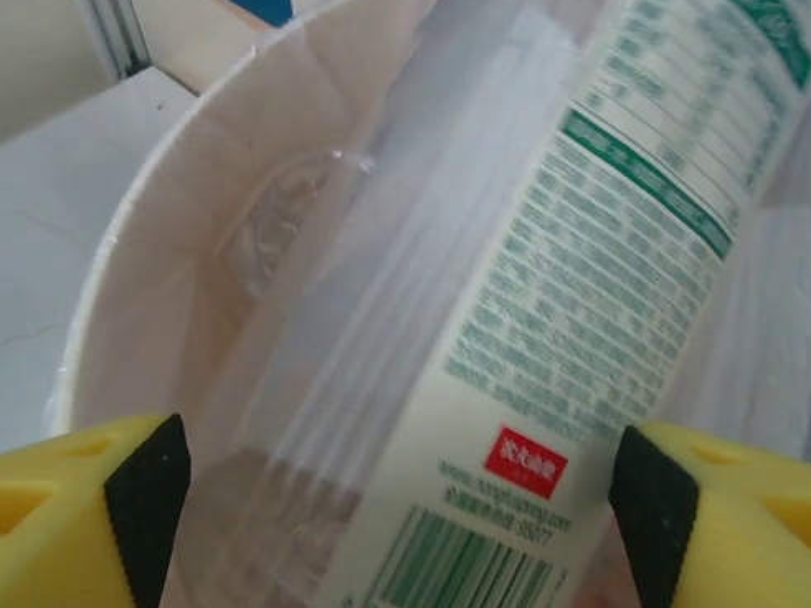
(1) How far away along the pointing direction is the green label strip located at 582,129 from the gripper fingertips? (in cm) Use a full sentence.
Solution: The along-axis distance from the fingertips to the green label strip located at 582,129 works out to 3.4 cm.
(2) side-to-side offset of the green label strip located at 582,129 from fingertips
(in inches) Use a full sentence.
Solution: Relative to the jaws, the side-to-side position of the green label strip located at 582,129 is 1.2 in right.
